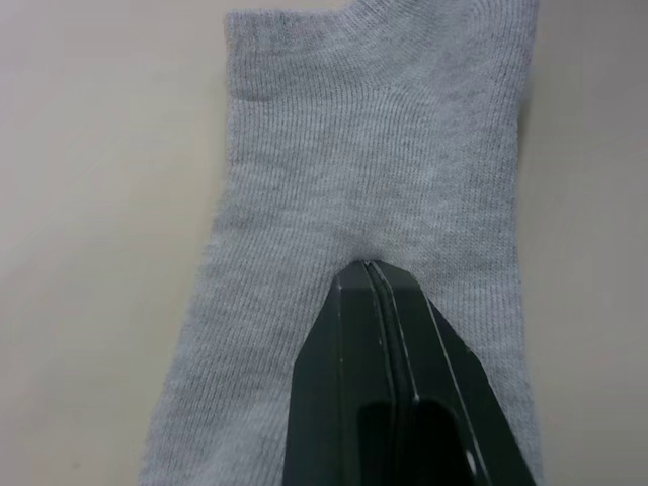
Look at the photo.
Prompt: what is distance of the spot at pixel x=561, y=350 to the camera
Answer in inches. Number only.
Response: 3.2

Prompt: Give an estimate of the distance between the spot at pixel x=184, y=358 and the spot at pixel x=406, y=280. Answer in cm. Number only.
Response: 5.0

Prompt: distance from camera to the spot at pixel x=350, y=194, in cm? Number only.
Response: 10.0

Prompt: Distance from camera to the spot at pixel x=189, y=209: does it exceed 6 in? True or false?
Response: false

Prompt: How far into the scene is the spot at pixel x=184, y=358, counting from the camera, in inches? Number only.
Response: 3.4

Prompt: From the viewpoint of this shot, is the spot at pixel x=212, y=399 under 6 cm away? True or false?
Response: false

